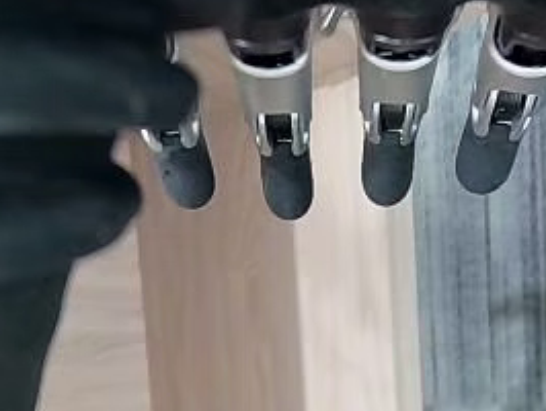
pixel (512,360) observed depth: 61.4 cm
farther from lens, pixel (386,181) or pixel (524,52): Pixel (386,181)
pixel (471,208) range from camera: 66.1 cm
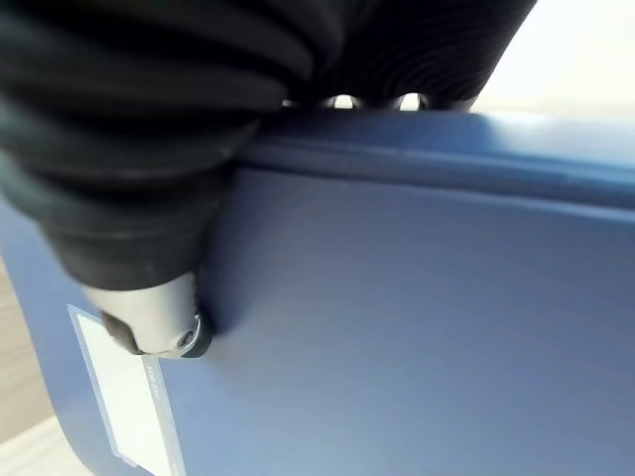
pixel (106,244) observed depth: 6.0 cm
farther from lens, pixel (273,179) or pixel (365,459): Pixel (365,459)
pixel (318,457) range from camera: 9.4 cm
